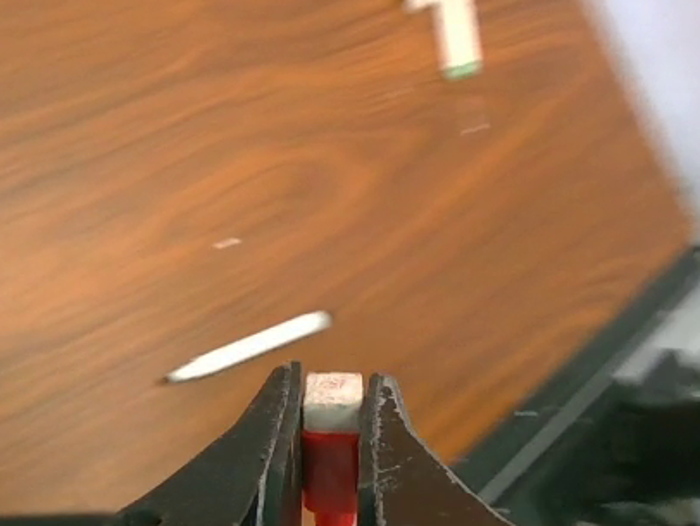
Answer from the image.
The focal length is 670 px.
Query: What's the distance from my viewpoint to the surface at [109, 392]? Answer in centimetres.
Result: Roughly 27.8 centimetres from the viewpoint.
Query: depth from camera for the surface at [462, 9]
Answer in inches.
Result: 18.5 inches, roughly.
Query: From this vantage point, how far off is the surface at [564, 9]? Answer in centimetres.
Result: Depth: 56.4 centimetres.
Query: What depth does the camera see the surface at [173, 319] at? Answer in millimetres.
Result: The surface at [173, 319] sits about 302 millimetres away.
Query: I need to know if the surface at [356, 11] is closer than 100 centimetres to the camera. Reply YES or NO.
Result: YES
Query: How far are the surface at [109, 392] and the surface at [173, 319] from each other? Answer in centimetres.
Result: roughly 4.2 centimetres
